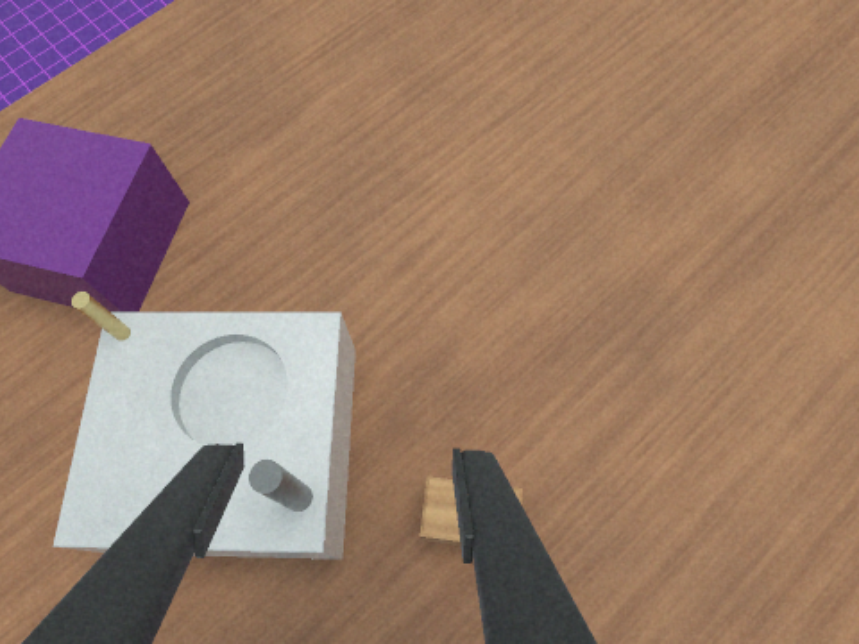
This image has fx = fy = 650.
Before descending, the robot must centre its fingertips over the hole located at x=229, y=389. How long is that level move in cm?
8.3
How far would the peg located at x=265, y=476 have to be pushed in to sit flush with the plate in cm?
4.7
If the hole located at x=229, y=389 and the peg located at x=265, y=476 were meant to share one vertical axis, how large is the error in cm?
5.3
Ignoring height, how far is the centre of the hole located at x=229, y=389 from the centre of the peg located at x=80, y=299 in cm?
5.5
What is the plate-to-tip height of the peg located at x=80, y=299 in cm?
3.4
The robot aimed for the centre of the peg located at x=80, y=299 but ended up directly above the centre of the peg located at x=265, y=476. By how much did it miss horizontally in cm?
10.5
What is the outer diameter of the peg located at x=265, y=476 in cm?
1.0
